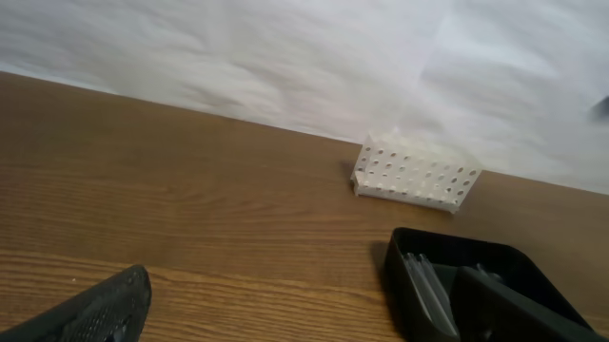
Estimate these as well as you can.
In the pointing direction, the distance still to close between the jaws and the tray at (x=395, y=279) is 175 millimetres.
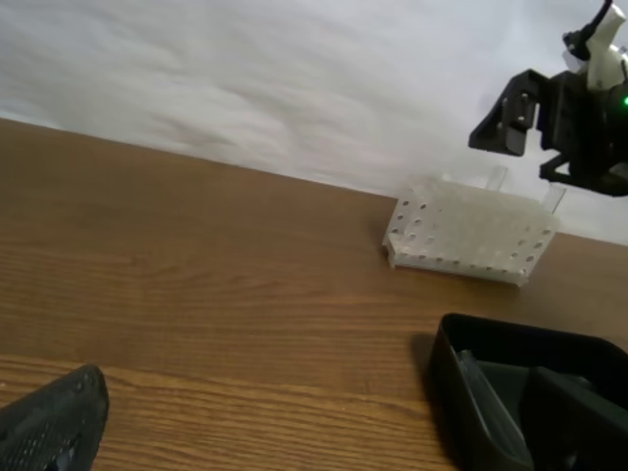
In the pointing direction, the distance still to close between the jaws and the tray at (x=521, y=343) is 228 millimetres.
